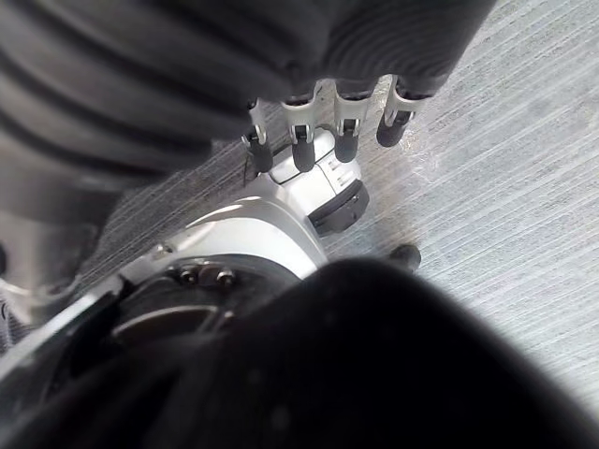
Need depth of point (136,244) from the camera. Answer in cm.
The camera is 72.8cm from point (136,244).
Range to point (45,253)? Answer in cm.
Estimated at 6.2cm.
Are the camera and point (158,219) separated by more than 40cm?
Yes.
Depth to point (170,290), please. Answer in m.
Its depth is about 0.107m.
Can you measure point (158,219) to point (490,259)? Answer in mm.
It's about 816mm.
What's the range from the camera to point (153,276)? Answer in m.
Approximately 0.123m.
